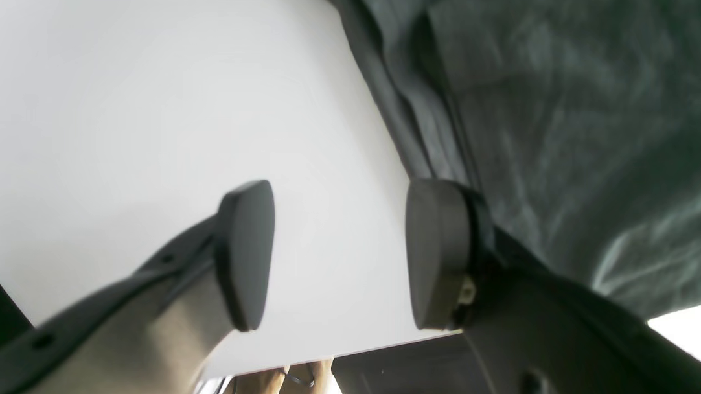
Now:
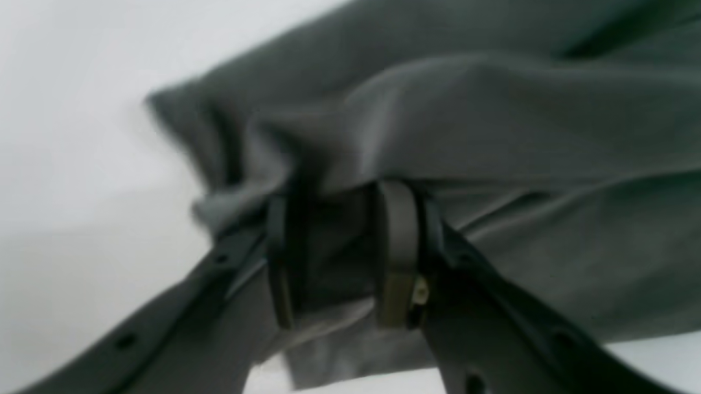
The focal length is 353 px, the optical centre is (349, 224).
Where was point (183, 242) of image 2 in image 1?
[227, 59]
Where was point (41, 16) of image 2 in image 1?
out of view
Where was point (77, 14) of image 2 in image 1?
out of view
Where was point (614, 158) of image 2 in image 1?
out of view
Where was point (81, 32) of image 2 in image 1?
out of view
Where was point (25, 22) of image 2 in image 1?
out of view
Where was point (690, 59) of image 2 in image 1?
out of view
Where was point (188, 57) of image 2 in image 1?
out of view
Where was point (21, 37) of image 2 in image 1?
out of view
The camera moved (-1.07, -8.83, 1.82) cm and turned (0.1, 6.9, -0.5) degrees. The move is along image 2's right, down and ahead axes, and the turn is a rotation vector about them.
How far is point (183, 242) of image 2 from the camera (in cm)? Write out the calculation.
In image 1: (227, 59)
Lens distortion: small
Without the rotation = (227, 59) rotated by (-0.1, -6.9, 0.5) degrees = (179, 50)
Parallax in y = 50 - 242 = -192 px
Pixels from centre = 50 - 224 = -174 px
Depth = (focal length * move down - pixels from centre * move ahead) / parallax = (353 * (-8.83) - (-174) * 1.82) / (-192) = (-3116.99 - (-316.68)) / (-192) = -2800.31 / (-192) = 14.6 cm
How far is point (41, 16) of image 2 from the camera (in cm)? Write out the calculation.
In image 1: out of view, so can't triangulate
Estimated depth ~ 11.7 cm
